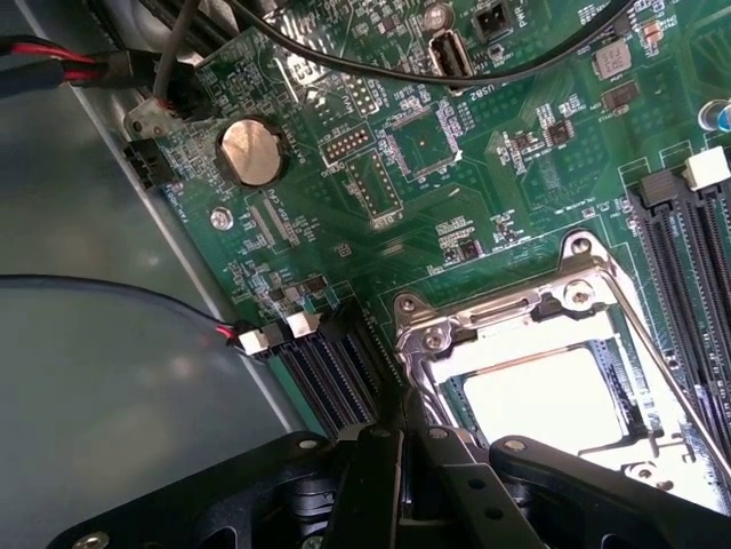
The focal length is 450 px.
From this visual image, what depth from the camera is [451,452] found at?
101mm

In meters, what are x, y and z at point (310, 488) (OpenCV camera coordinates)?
(-0.012, 0.047, 0.100)

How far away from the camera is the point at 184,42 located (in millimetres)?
141

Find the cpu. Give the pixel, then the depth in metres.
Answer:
(547, 395), 0.145 metres

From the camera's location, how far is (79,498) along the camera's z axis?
0.342 ft

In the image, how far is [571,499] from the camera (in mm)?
89

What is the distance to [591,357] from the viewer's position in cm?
13.7

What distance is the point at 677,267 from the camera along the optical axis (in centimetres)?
12.5

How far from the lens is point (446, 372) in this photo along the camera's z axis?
15.0cm

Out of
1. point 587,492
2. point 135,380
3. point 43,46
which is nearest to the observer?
point 587,492

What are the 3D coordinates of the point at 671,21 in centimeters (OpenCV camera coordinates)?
(7.3, -6.2, 10.6)

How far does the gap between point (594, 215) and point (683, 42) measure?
0.04 m

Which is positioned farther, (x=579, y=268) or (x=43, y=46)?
(x=579, y=268)

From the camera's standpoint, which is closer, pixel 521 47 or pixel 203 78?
pixel 521 47

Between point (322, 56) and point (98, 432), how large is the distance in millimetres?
107

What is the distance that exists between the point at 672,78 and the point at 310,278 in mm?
118

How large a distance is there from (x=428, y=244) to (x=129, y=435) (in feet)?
0.33

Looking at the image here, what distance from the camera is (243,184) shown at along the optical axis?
143 millimetres

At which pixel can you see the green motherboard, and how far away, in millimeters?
(457,219), 137 millimeters
